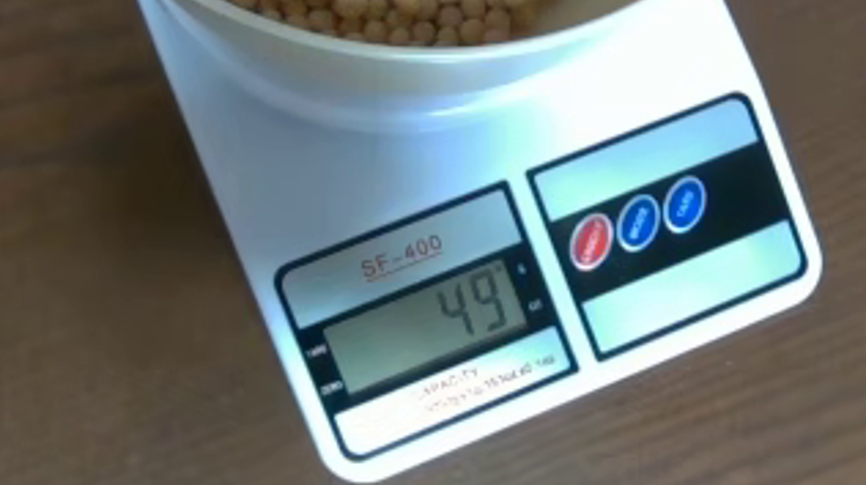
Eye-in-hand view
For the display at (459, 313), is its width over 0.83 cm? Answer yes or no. Yes.
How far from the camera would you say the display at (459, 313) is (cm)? Approximately 24.4 cm.
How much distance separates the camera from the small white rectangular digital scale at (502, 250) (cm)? Approximately 24.5 cm.
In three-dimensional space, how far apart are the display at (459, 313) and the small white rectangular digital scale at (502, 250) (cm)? Approximately 2.1 cm.
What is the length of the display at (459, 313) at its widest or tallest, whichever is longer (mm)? Approximately 52 mm.
